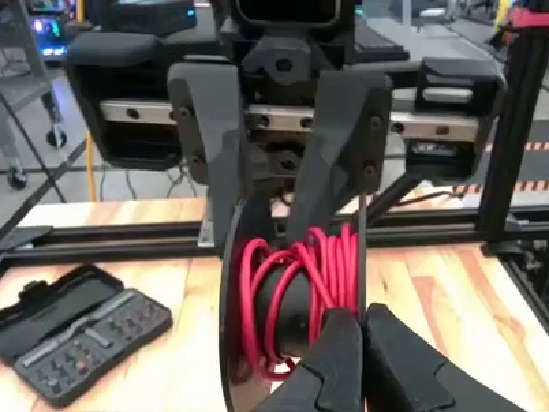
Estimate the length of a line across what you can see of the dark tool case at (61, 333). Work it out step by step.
Real size ~ 16.1 cm
Endpoints: (15, 369), (123, 286)
Apparent size = sqrt((123 - 15)**2 + (369 - 286)**2) = 136 px
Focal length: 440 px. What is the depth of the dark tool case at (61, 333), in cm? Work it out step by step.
Distance = focal length * real size / apparent size = 440 * 16.1 / 136 = 52.1 cm
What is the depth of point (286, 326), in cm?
11.9
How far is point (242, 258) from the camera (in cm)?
11.9
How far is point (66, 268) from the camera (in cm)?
66.4
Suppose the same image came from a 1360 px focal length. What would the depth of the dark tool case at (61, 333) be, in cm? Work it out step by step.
Distance = focal length * real size / apparent size = 1360 * 16.1 / 136 = 161.0 cm
